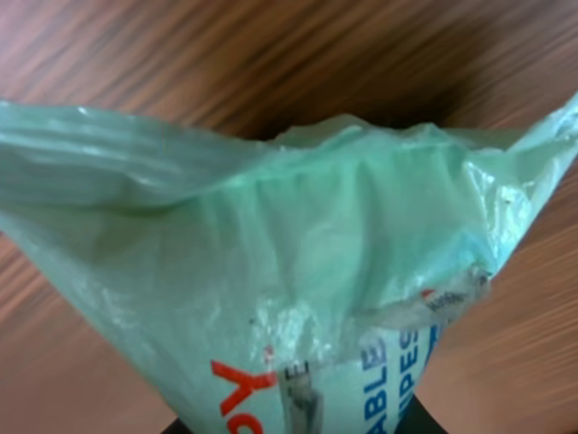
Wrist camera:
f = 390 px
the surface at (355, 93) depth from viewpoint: 72 mm
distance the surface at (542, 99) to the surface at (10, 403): 186 mm
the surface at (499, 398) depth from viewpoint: 197 mm
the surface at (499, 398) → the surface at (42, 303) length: 209 mm
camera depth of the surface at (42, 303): 105 mm
